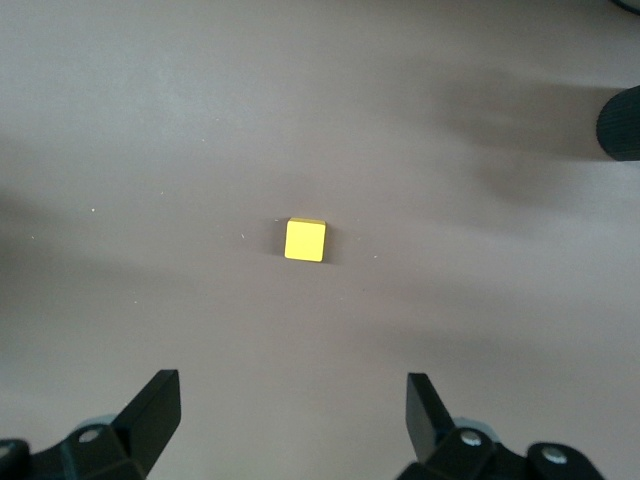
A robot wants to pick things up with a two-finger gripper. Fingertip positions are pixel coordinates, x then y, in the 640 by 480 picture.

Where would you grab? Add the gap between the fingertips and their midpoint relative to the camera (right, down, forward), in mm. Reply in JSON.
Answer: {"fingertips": [[281, 234], [330, 240]], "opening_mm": 69, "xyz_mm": [-23, -6, 537]}

